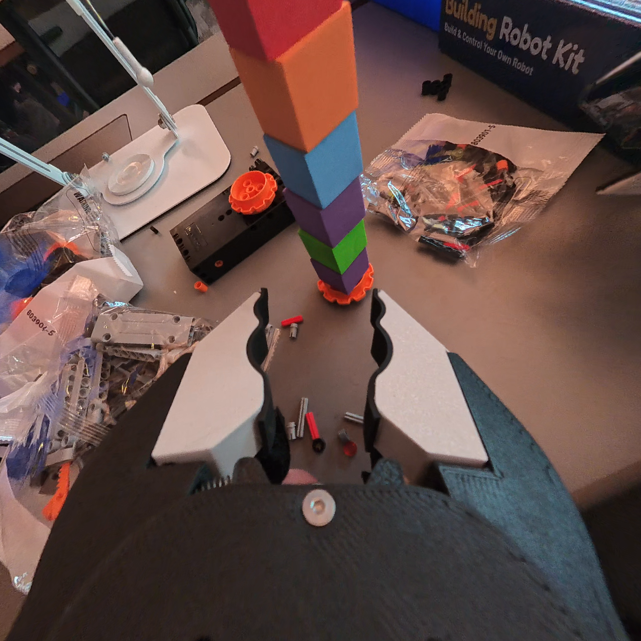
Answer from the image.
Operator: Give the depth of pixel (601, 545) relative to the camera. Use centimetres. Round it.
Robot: about 10 cm
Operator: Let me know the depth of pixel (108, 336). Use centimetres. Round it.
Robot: about 20 cm
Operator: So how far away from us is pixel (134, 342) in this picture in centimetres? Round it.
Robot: about 20 cm
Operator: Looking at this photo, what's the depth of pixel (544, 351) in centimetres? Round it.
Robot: about 15 cm
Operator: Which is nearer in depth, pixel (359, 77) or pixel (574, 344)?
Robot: pixel (574, 344)
